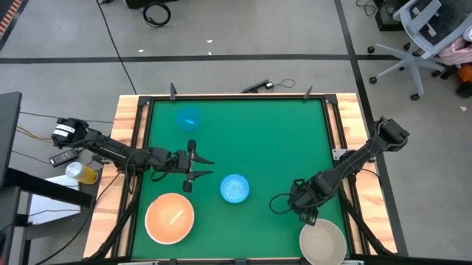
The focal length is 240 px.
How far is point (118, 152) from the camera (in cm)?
76.0
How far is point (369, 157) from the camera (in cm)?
64.7
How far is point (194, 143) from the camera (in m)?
0.84
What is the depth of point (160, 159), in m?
0.75
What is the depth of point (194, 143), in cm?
84.2
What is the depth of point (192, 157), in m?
0.85
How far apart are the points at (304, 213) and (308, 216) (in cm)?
1.5
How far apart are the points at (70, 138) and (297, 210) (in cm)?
72.8
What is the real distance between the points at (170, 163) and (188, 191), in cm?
11.8
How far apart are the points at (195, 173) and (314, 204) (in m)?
0.42
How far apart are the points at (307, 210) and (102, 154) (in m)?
0.74
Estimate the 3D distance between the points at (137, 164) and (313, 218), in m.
0.62
